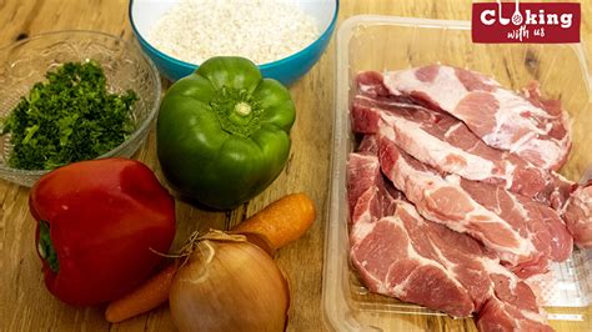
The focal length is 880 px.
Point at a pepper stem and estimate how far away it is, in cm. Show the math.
Pixel: (48, 246)
Opposite edges: (40, 221), (55, 272)
Size in pixels = √((55 - 40)² + (272 - 221)²) = 53 px
Real size ≈ 3.3 cm
Depth = focal length · real size / size in pixels = 880 · 3.3 / 53 = 54.8 cm
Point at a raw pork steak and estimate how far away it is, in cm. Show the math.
Pixel: (478, 211)
Opposite edges: (379, 156), (568, 256)
Size in pixels = √((568 - 379)² + (256 - 156)²) = 214 px
Real size ≈ 14.7 cm
Depth = focal length · real size / size in pixels = 880 · 14.7 / 214 = 60.4 cm
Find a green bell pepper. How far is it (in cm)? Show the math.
Pixel: (224, 132)
Opposite edges: (199, 201), (250, 61)
Size in pixels = √((250 - 199)² + (201 - 61)²) = 149 px
Real size ≈ 9.7 cm
Depth = focal length · real size / size in pixels = 880 · 9.7 / 149 = 57.3 cm
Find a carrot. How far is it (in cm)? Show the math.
Pixel: (255, 229)
Opposite edges: (105, 316), (312, 204)
Size in pixels = √((312 - 105)² + (316 - 204)²) = 235 px
Real size ≈ 15.7 cm
Depth = focal length · real size / size in pixels = 880 · 15.7 / 235 = 58.8 cm
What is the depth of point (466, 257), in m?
0.588
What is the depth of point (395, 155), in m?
0.623
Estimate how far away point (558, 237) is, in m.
0.605
